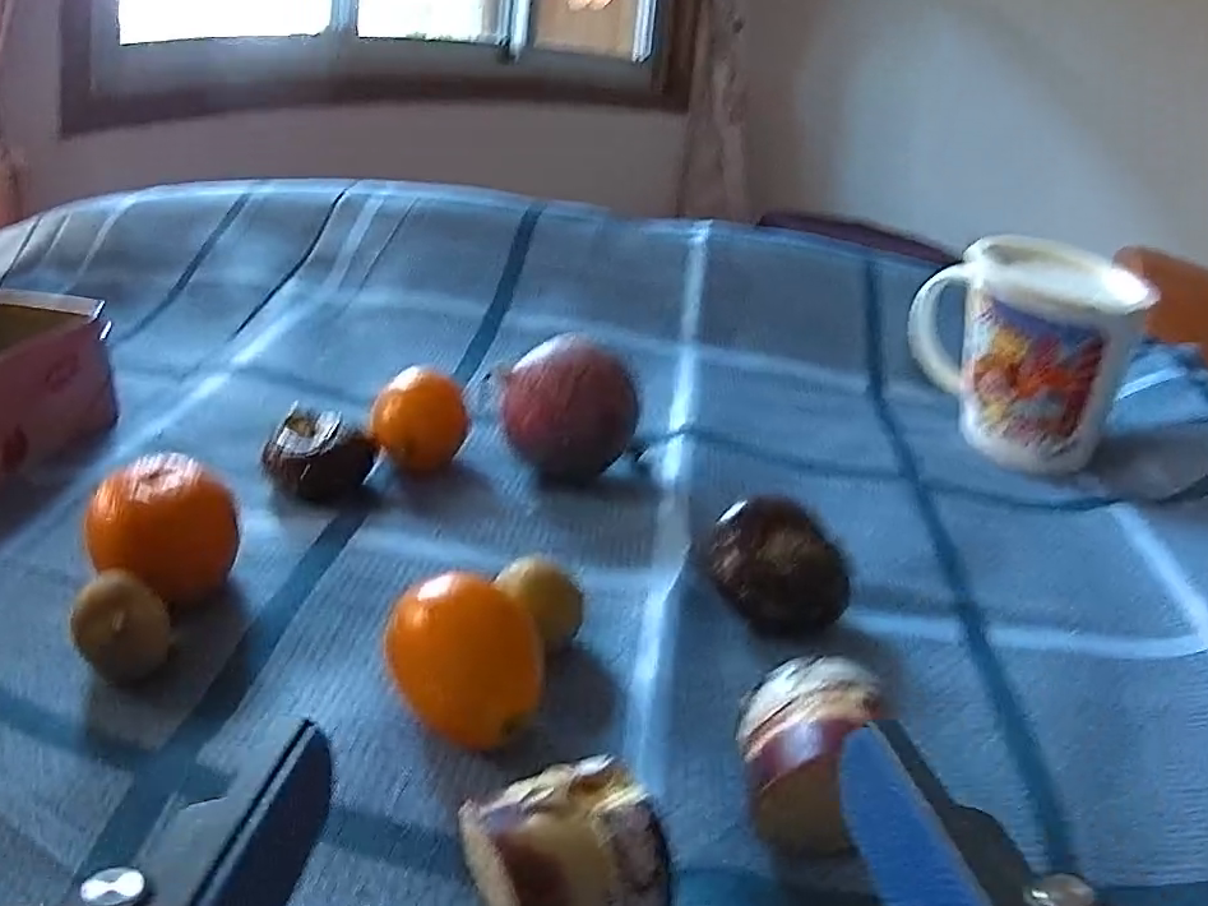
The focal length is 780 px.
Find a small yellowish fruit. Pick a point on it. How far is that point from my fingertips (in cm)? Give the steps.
Where the fingertips would meet: at (589, 732), depth ≈ 12.9 cm
Small yellowish fruit: at (556, 602), depth ≈ 19.5 cm
Forward = object depth - fingertip depth = 19.5 - 12.9 = 6.6 cm
Right of the fingertips ≈ -0.8 cm
Down from the fingertips ≈ -1.5 cm
Distance = √(forward² + right² + down²) = √(6.6² + (-0.8)² + (-1.5)²) = 6.8 cm
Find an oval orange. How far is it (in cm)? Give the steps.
Position in the image: (421, 412)
Opposite edges: (384, 451), (461, 387)
Apparent size = √((461 - 384)² + (451 - 387)²) = 100 px
Actual size ≈ 3.6 cm
Distance from the camera = focal length × actual size / apparent size = 780 × 3.6 / 100 = 28.1 cm
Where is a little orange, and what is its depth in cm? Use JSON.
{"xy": [166, 521], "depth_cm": 18.8}
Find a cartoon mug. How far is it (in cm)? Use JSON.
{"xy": [1053, 319], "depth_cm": 29.2}
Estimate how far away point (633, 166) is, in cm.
212.3
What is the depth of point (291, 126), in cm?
127.7
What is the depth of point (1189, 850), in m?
0.145
